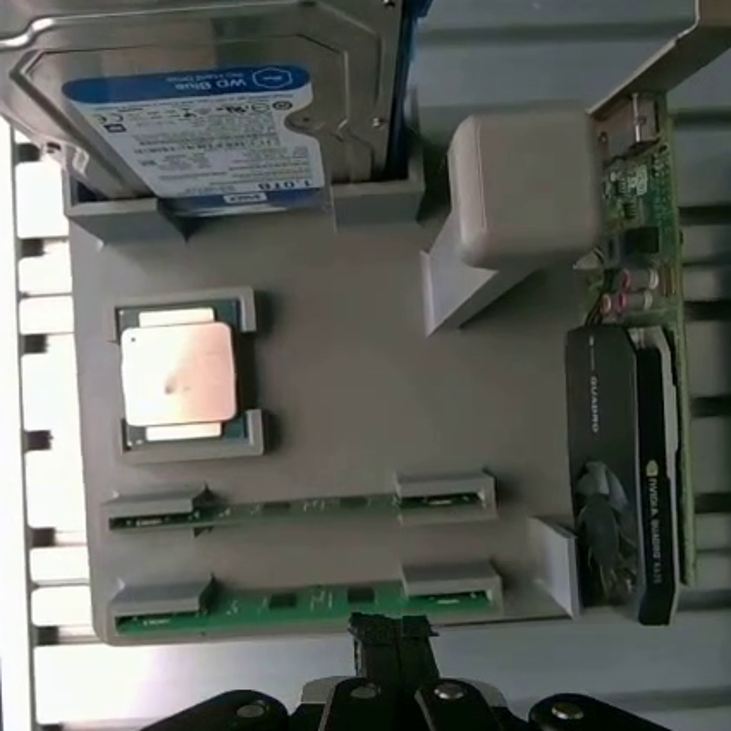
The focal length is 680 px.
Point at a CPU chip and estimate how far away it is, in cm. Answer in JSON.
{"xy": [174, 374], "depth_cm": 25.6}
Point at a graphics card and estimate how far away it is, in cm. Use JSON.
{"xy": [630, 460], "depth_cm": 20.0}
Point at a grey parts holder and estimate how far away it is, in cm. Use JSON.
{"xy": [325, 391], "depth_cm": 26.9}
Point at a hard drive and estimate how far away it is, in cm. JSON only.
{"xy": [198, 100], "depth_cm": 16.8}
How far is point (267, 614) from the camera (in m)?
0.25
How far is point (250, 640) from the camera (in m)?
0.27
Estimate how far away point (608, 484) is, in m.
0.22
